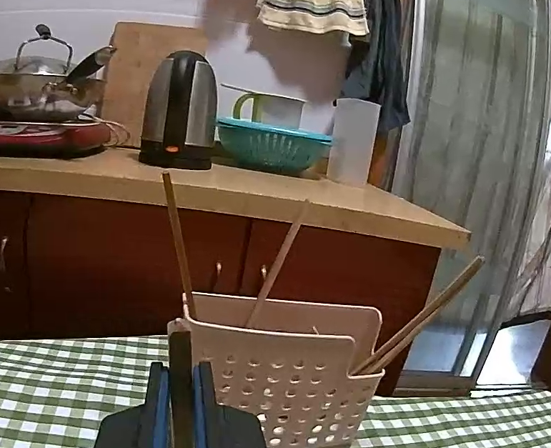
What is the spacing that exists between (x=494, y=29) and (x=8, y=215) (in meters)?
1.865

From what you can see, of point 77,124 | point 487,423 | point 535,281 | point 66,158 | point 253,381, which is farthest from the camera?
point 535,281

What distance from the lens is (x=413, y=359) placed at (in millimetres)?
1811

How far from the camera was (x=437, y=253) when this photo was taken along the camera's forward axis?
0.790 metres

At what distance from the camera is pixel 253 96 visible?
1.027 metres

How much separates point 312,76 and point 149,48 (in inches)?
18.25

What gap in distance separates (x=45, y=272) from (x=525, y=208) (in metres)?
1.729

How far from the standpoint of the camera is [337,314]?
407mm

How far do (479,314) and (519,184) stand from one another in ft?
1.841

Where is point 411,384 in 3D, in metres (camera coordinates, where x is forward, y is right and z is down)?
(1.743, 0.607, 0.657)

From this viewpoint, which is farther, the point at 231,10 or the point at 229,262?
the point at 231,10

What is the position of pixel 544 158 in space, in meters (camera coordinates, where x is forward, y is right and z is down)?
(1.559, 1.121, -0.287)

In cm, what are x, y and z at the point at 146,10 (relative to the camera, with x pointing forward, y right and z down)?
(109.7, -33.0, -60.9)

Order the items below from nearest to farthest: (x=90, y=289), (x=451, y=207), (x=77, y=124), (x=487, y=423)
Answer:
(x=487, y=423)
(x=90, y=289)
(x=77, y=124)
(x=451, y=207)

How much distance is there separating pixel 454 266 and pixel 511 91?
79.2 cm

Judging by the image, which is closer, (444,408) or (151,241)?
(444,408)

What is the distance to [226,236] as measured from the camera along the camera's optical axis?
702 mm

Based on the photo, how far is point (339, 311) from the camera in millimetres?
407

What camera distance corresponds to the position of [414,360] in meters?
1.813

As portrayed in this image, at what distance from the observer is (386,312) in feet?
2.622

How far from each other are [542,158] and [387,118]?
0.861 m

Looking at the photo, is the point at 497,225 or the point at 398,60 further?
the point at 497,225

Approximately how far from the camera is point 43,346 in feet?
1.624
